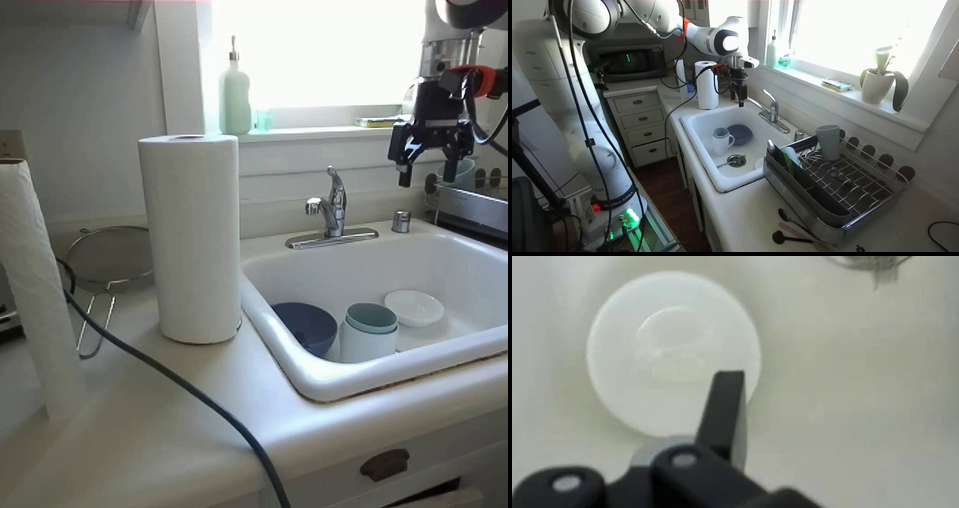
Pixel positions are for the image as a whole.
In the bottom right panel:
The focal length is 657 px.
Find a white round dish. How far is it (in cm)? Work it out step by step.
Location: (674, 352)
Opposite edges: (597, 393), (744, 308)
Apparent span = √((744 - 597)² + (393 - 308)²) = 170 px
Actual span ≈ 13.7 cm
Depth = focal length · actual span / apparent span = 657 · 13.7 / 170 = 52.9 cm
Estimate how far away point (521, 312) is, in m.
0.524
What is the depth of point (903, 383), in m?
0.572
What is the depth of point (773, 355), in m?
0.564
